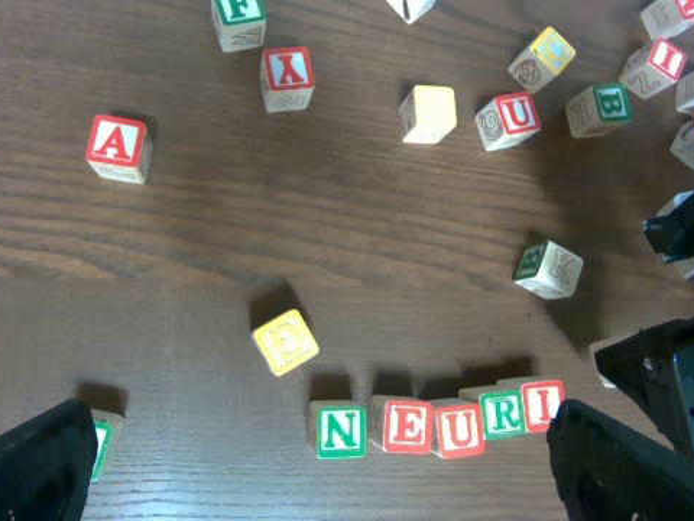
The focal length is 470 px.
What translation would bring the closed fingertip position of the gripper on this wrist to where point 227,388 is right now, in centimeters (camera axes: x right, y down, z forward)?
(-6.9, 4.7, 19.7)

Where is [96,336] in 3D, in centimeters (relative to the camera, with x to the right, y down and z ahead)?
(-15.4, 4.6, 27.7)

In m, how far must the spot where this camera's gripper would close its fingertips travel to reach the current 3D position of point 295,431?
0.219

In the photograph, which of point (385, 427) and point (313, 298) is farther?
point (313, 298)

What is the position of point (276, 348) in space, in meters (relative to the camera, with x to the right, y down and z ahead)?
(-0.042, 0.051, 0.274)

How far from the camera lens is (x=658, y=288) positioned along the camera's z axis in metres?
0.386

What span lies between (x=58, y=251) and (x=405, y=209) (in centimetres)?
23.1

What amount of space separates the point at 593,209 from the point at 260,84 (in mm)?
274

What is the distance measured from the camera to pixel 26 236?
0.275 m

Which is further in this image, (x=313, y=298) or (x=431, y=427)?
(x=313, y=298)

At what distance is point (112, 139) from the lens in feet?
0.880

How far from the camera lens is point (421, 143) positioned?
35.3 centimetres

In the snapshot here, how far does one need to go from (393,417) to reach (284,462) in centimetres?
7.6

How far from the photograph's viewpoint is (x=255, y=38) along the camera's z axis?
32.2cm

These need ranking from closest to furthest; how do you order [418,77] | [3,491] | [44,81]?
[3,491] → [44,81] → [418,77]

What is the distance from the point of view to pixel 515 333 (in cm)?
34.8

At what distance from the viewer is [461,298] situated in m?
0.342

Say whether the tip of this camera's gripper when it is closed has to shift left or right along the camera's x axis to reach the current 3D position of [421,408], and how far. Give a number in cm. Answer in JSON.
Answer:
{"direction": "right", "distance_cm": 5.2}

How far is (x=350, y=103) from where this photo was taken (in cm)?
34.4

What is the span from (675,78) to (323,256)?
1.038 feet

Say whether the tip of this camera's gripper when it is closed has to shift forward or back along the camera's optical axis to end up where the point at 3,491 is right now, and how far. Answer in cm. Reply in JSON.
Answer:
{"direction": "back", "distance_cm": 2.7}

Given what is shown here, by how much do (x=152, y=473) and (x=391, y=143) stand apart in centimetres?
27.0

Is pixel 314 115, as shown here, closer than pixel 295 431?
No

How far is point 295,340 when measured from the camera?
0.909ft

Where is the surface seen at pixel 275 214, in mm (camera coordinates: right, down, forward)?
(-49, -31, 317)

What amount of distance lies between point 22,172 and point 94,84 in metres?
0.074

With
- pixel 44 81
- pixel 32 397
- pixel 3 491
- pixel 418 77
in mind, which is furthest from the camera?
pixel 418 77
